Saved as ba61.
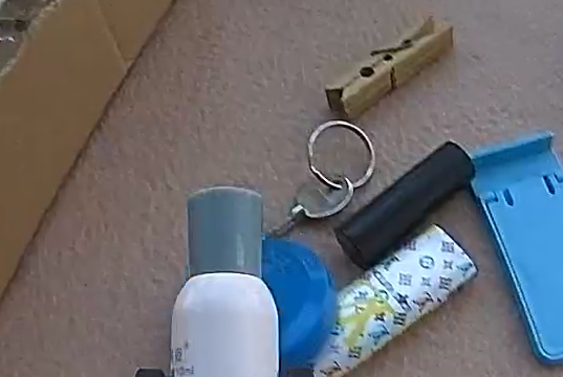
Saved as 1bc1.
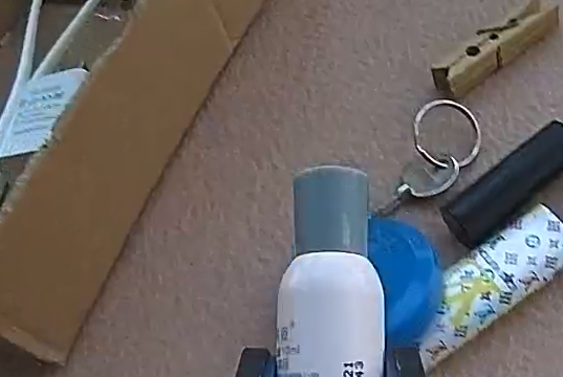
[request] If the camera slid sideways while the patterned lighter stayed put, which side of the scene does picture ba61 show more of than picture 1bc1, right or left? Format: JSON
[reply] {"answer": "right"}
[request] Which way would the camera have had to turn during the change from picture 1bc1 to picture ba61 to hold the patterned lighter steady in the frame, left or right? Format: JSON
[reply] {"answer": "left"}
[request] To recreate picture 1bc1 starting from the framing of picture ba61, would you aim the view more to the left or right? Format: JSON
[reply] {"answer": "left"}
